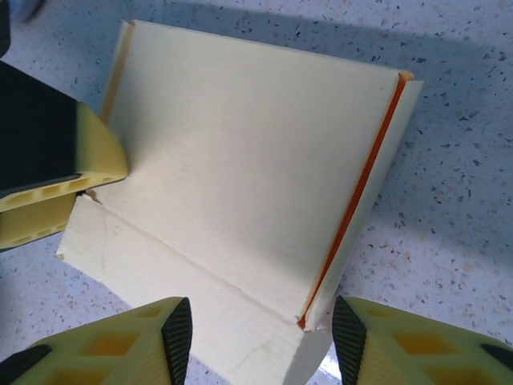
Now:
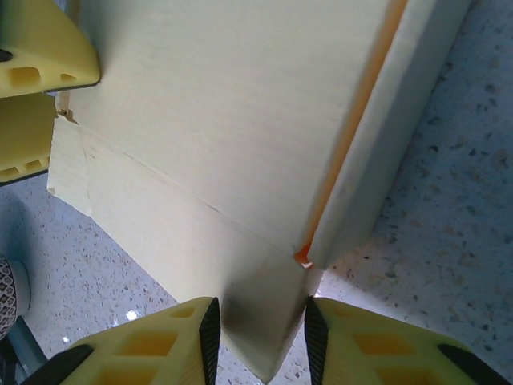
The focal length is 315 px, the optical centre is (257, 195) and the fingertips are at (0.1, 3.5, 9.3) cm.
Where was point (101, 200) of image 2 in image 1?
[119, 270]
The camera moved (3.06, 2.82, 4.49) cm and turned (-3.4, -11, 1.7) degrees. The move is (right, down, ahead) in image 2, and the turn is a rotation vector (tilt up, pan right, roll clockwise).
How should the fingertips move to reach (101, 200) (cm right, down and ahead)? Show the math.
Same point in image 1: (119, 270)
Lens distortion: small
With the camera's turn undone = (119, 270) rotated by (3.4, 11, -1.7) degrees = (189, 249)
Parallax in x = 189 − 101 = 88 px
Pixels from centre = 189 − 257 = -68 px
Depth = (focal length × move right − pixels from centre × move ahead) ÷ parallax = (315 × 3.06 − (-68) × 4.49) ÷ 88 = (963.9 − (-305.32)) ÷ 88 = 1269.22 ÷ 88 = 14.4 cm
Right of the camera = (x − centre x) × depth ÷ focal length = (101 − 257) × 14.4 ÷ 315 = -7.1 cm
Down from the camera = (y − centre y) × depth ÷ focal length = (200 − 195) × 14.4 ÷ 315 = 0.2 cm
From the fingertips = (right, down, depth) − fingertips = (-7.1, 0.2, 14.4) − (0.1, 3.5, 9.3) = (-7.2, -3.3, 5.1) cm
Between the fingers? no
